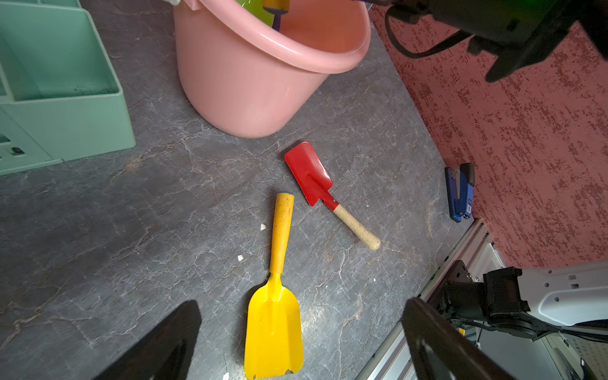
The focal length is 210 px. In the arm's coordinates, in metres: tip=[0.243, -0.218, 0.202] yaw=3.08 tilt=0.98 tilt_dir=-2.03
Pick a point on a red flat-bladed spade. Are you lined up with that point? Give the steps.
Red flat-bladed spade: pixel (309, 174)
Where the gripper would land, going straight down: (220, 295)
Offset right in the picture ≈ 0.122 m
Offset up in the picture ≈ 0.175 m
Picture right, in the arm's axes = (cos(yaw), sin(yaw)) = (cos(3.08), sin(3.08)) = (-0.998, 0.062)
Picture up, in the arm's axes = (-sin(yaw), cos(yaw)) = (-0.062, -0.998)
Move = offset right · picture right + offset up · picture up = 0.122 · (-0.998, 0.062) + 0.175 · (-0.062, -0.998) = (-0.133, -0.167) m
Target = tip + move = (0.243, -0.218) + (-0.133, -0.167) = (0.110, -0.385) m
Length of the move = √((-0.133)² + (-0.167)²) = 0.213 m
Lined up (within 0.02 m)? 0.213 ≥ 0.02, so no
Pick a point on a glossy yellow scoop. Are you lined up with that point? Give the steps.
Glossy yellow scoop: pixel (275, 312)
Where the gripper would land, going straight down: (220, 295)
Offset right in the picture ≈ 0.067 m
Offset up in the picture ≈ -0.019 m
Picture right, in the arm's axes = (cos(yaw), sin(yaw)) = (cos(3.08), sin(3.08)) = (-0.998, 0.062)
Picture up, in the arm's axes = (-sin(yaw), cos(yaw)) = (-0.062, -0.998)
Move = offset right · picture right + offset up · picture up = 0.067 · (-0.998, 0.062) + (-0.019) · (-0.062, -0.998) = (-0.066, 0.023) m
Target = tip + move = (0.243, -0.218) + (-0.066, 0.023) = (0.177, -0.195) m
Length of the move = √((-0.066)² + 0.023²) = 0.070 m
Lined up (within 0.02 m)? 0.070 ≥ 0.02, so no
